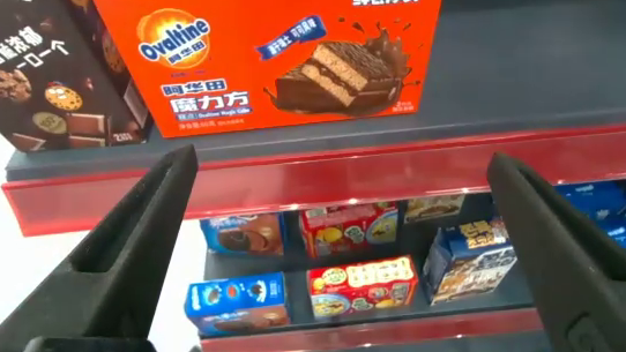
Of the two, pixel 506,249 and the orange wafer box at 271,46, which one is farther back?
Pixel 506,249.
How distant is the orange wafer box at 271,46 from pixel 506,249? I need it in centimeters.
40.0 cm.
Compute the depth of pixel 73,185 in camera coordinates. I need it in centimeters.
24.3 cm.
